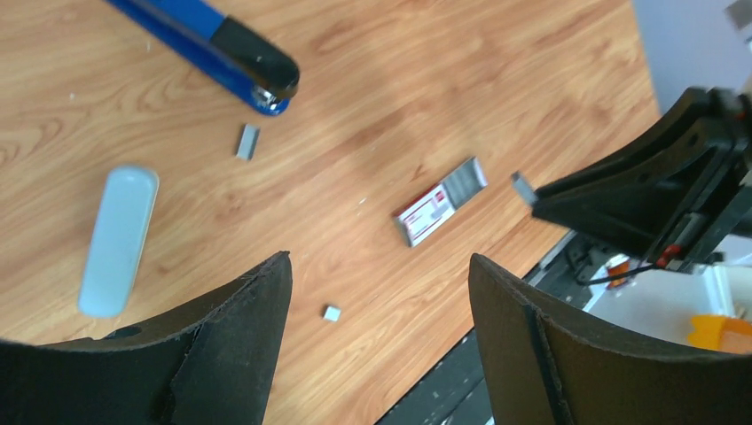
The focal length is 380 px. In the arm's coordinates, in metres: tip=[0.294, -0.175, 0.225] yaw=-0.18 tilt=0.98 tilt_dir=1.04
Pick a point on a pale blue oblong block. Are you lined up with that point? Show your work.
Pale blue oblong block: pixel (126, 205)
Going straight down, the gripper lands at: (266, 234)
Gap right in the picture ≈ -0.101 m
Gap up in the picture ≈ 0.022 m
Picture right, in the arm's axes = (cos(yaw), sin(yaw)) = (cos(-0.18), sin(-0.18)) = (0.984, -0.179)
Picture up, in the arm's axes = (-sin(yaw), cos(yaw)) = (0.179, 0.984)
Move = gap right × picture right + gap up × picture up = -0.101 × (0.984, -0.179) + 0.022 × (0.179, 0.984) = (-0.095, 0.040) m
Goal = tip + move = (0.294, -0.175) + (-0.095, 0.040) = (0.199, -0.135) m
Length of the move = √((-0.095)² + 0.040²) = 0.103 m
Lined up (within 0.02 m)? 0.103 ≥ 0.02, so no
